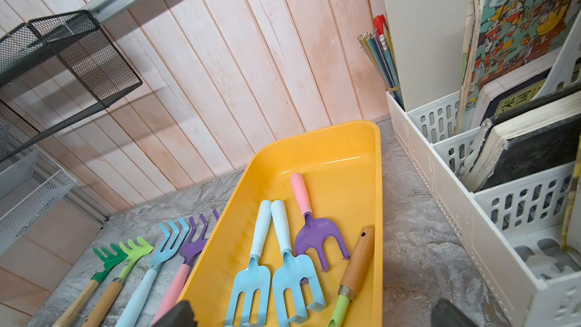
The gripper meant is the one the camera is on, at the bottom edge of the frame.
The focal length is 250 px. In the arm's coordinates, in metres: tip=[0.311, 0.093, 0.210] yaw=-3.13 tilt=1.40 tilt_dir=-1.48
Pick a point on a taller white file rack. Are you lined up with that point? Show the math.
Taller white file rack: pixel (473, 223)
Where the gripper would land if lowered vertically: below the picture
Offset right in the picture: about 0.104 m
Offset up in the picture: about 0.116 m
Picture right, in the arm's axes = (cos(yaw), sin(yaw)) = (cos(-3.13), sin(-3.13)) = (-1.000, -0.012)
Picture up, in the arm's axes = (-sin(yaw), cos(yaw)) = (0.012, -1.000)
Move = offset right * picture right + offset up * picture up = 0.104 * (-1.000, -0.012) + 0.116 * (0.012, -1.000) = (-0.103, -0.117) m
Goal = tip + move = (0.311, 0.093) + (-0.103, -0.117) = (0.208, -0.024) m
Length of the move = sqrt((-0.103)^2 + (-0.117)^2) = 0.156 m
Lined up (within 0.02 m)? 0.156 >= 0.02, so no
